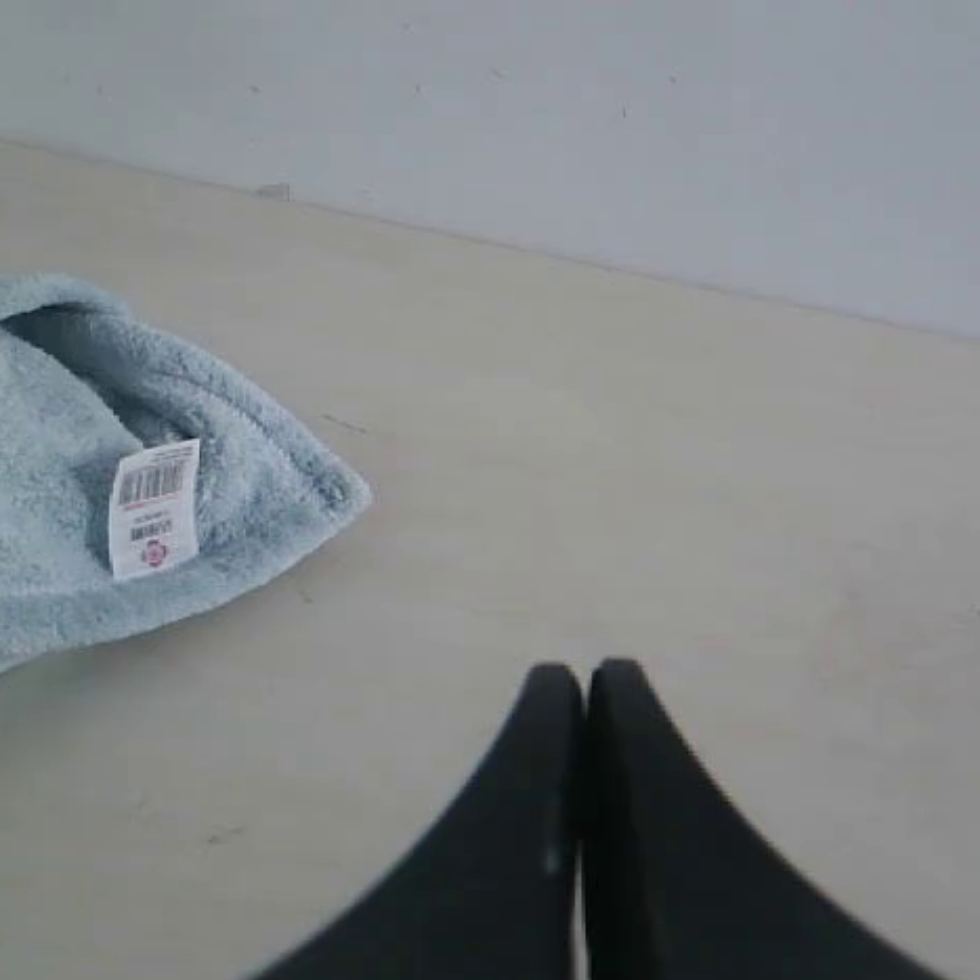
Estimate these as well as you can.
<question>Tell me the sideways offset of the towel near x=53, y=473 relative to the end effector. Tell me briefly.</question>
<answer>8.0 in left, roughly.</answer>
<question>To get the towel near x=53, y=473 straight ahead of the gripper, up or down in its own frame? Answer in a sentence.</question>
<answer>It's down in the gripper's frame.</answer>
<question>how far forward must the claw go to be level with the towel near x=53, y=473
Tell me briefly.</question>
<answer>10.7 in more.</answer>
